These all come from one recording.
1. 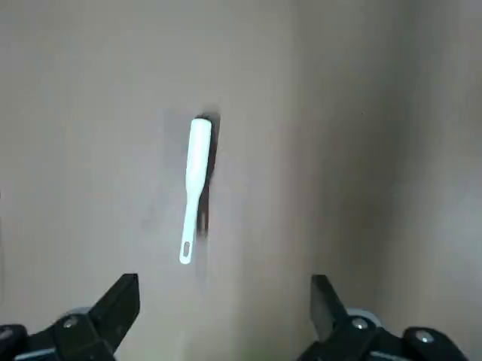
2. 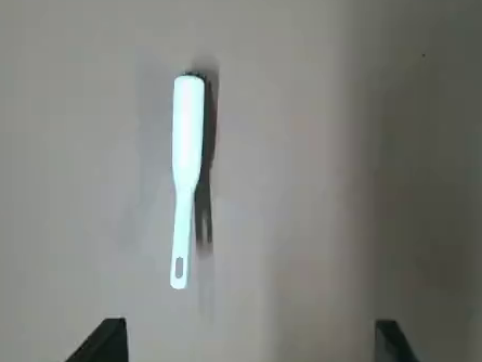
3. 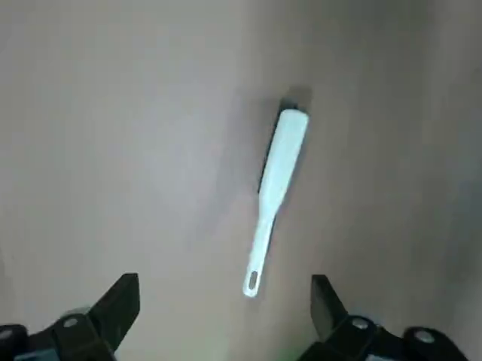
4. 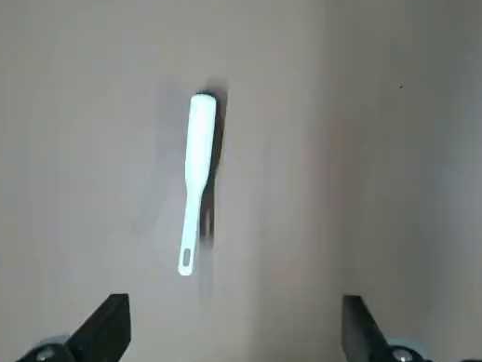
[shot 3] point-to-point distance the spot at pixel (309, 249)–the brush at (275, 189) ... 13 cm
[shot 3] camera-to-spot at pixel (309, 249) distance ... 50 cm
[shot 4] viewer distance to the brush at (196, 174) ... 57 cm
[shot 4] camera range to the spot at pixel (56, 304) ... 67 cm
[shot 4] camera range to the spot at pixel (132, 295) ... 66 cm
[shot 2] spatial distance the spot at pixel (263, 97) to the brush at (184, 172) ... 15 cm
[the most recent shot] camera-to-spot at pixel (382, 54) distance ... 57 cm
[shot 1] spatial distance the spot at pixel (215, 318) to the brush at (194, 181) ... 33 cm
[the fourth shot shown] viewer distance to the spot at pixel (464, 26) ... 55 cm
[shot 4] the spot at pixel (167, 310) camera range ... 66 cm
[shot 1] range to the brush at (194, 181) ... 57 cm
